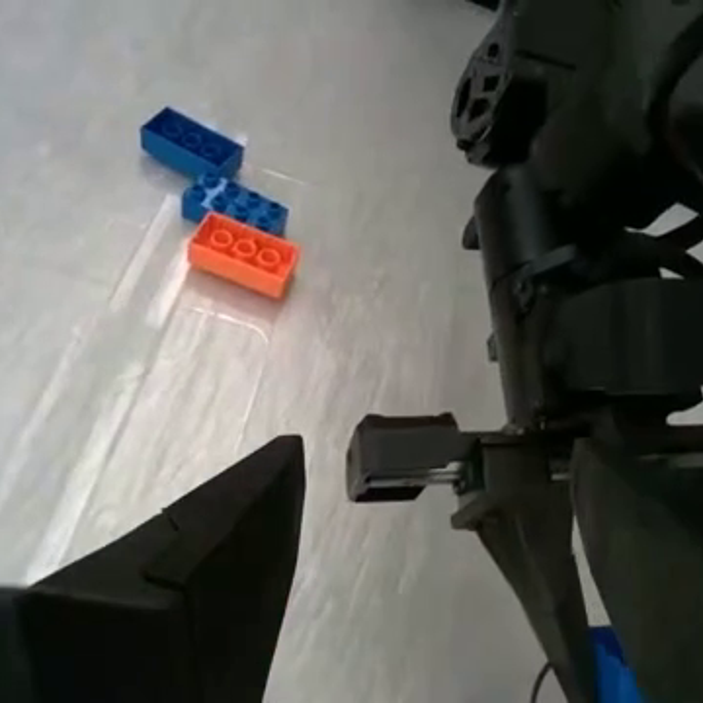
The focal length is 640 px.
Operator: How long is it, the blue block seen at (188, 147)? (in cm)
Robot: 7.2
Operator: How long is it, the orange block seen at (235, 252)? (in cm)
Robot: 6.6
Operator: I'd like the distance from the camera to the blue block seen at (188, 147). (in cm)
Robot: 43.9
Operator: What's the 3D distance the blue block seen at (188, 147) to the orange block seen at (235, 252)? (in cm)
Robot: 9.9
